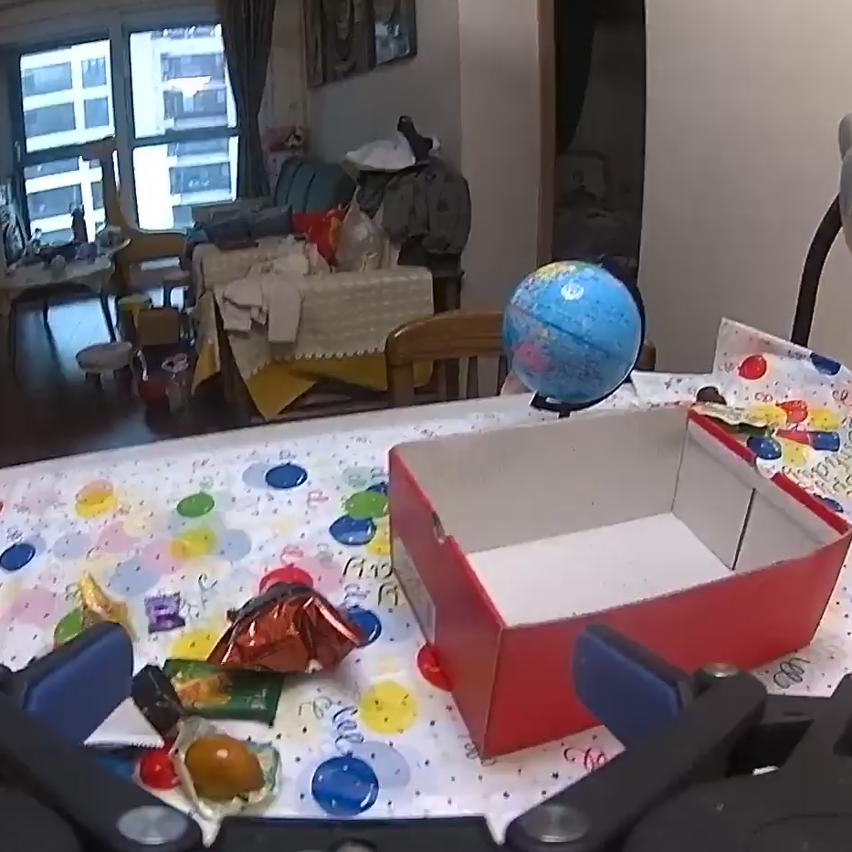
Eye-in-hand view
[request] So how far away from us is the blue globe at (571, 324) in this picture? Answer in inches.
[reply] 23.2 inches
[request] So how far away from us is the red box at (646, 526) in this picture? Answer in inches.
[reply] 23.1 inches
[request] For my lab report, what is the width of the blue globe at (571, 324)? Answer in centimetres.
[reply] 13.6 centimetres
